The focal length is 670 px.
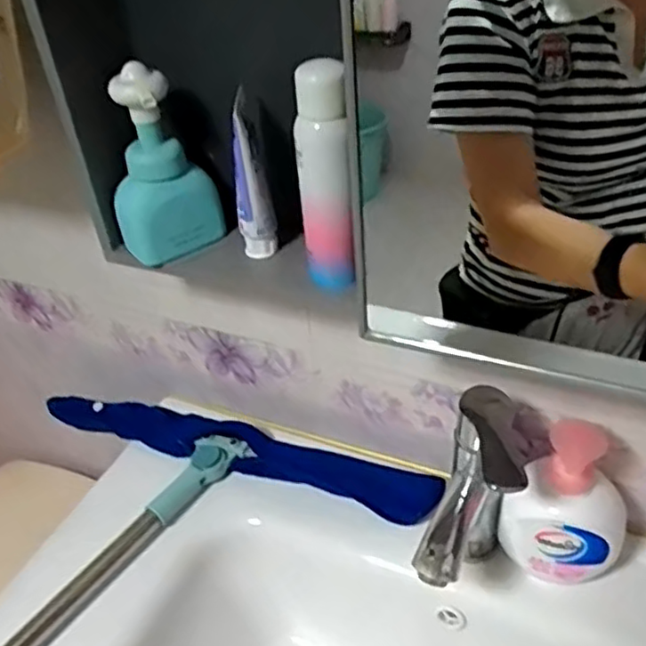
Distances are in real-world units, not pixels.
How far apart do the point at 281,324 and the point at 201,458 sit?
0.182 metres

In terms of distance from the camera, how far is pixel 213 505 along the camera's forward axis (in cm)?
70.2

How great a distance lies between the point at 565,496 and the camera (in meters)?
0.541

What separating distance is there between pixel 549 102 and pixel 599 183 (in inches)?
5.26

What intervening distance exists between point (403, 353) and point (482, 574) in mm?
220

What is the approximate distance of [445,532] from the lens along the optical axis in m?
0.531

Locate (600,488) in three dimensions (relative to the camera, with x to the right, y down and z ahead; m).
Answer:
(0.227, 0.136, 0.550)

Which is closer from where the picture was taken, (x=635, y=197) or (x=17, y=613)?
(x=17, y=613)

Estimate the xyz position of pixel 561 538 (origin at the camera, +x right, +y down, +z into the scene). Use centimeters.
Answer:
(19.8, 17.9, 55.8)

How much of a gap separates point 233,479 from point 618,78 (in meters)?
0.616

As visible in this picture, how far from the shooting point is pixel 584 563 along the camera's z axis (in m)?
0.573

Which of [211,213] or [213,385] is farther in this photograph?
[213,385]

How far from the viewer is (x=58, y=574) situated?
62.3cm

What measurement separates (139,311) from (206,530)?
249mm

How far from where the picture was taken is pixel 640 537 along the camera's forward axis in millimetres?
630

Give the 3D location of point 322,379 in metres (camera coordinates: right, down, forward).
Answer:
(0.000, 0.058, 0.693)

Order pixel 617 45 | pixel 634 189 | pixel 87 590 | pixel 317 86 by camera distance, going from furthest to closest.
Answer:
pixel 634 189
pixel 617 45
pixel 87 590
pixel 317 86

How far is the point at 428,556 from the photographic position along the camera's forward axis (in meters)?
0.517

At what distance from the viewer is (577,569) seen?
58.0 centimetres

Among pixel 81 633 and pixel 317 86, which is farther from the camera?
pixel 81 633

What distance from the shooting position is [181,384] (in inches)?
31.65

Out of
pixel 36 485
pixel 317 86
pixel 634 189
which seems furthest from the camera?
pixel 36 485

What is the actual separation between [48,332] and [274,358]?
33.8cm
